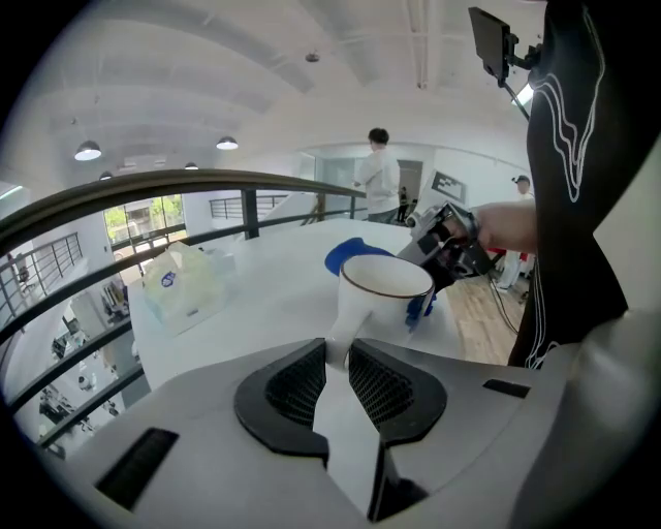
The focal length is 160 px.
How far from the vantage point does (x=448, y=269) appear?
21.4cm

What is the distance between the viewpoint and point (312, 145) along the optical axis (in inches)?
122.86

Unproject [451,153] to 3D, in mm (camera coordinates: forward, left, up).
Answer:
(2341, -2388, 2278)

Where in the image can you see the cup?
(380, 294)

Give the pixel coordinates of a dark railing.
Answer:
[155, 187]

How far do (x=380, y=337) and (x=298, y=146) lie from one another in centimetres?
435.6

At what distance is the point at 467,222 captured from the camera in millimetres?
162

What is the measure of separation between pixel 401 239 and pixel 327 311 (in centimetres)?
62.3

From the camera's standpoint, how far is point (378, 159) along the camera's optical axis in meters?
1.421

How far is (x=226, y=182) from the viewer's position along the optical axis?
19.20 inches

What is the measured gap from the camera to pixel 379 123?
2.515 meters

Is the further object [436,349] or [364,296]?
[436,349]

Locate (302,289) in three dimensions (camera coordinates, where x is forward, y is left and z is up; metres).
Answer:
(0.273, 0.058, -0.045)

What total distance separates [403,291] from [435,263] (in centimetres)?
11.9

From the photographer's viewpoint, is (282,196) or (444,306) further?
(282,196)

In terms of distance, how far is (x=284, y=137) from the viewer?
3.173 metres

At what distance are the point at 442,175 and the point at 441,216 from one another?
0.080 metres

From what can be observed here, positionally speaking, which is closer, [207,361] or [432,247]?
[207,361]

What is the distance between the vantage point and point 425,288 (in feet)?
0.438
